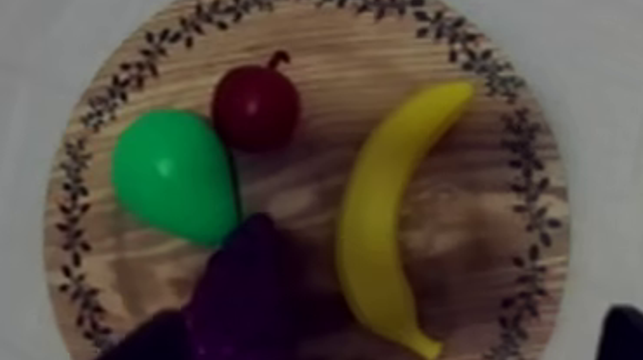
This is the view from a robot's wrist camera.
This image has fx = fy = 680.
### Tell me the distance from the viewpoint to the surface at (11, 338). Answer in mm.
392

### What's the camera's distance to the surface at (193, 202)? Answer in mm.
342

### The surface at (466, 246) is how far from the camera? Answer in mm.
358

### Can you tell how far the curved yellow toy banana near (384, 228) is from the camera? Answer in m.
0.336

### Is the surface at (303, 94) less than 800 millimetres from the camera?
yes

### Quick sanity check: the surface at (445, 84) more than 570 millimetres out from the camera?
no

